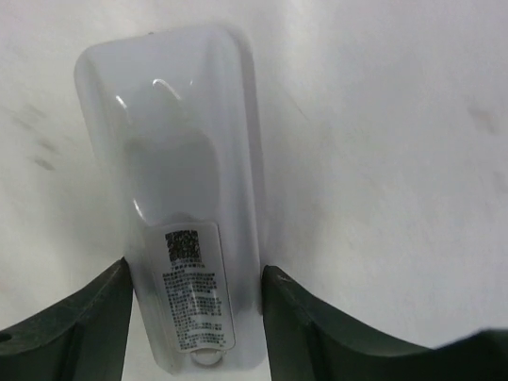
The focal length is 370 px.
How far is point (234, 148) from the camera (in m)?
0.116
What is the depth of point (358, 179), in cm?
13.0
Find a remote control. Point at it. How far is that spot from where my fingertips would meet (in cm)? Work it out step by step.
Where the fingertips would meet: at (197, 272), depth ≈ 14.9 cm
Remote control: at (178, 141), depth ≈ 11.2 cm
Forward = object depth - fingertip depth = 11.2 - 14.9 = -3.7 cm
Right of the fingertips ≈ -0.5 cm
Down from the fingertips ≈ -4.4 cm
Straight-line distance = sqrt(forward^2 + right^2 + down^2) = sqrt((-3.7)^2 + (-0.5)^2 + (-4.4)^2) = 5.8 cm
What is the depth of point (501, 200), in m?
0.130
